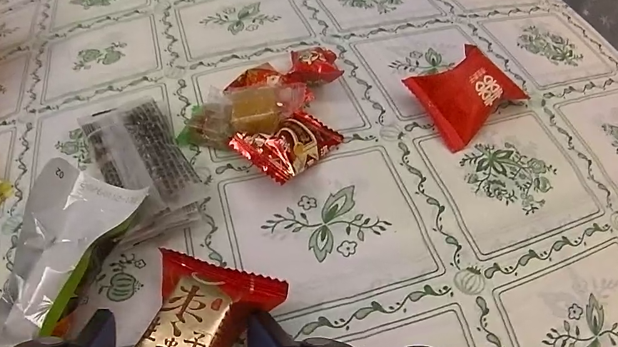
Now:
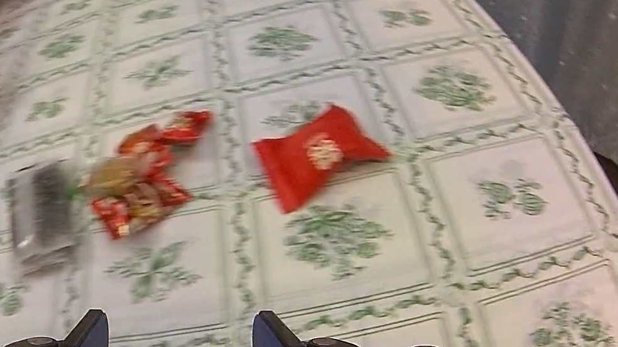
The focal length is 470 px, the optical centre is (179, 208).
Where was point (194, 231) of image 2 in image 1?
[361, 174]
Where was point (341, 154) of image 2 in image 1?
[500, 91]
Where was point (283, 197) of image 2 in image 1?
[448, 135]
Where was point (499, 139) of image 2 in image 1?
[600, 90]
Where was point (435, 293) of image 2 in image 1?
[606, 220]
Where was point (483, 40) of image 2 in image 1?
[553, 8]
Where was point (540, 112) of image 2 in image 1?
out of view
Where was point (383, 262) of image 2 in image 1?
[559, 195]
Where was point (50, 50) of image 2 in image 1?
out of view
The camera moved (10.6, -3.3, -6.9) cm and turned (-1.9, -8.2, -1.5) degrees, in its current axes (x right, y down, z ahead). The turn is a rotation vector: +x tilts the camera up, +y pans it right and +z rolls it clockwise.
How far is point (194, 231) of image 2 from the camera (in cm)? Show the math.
Same point in image 1: (361, 174)
Lens distortion: too large to triangulate
Depth ≈ 26.1 cm
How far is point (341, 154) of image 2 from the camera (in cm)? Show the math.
Same point in image 1: (500, 91)
Lens distortion: too large to triangulate
Depth ≈ 23.3 cm
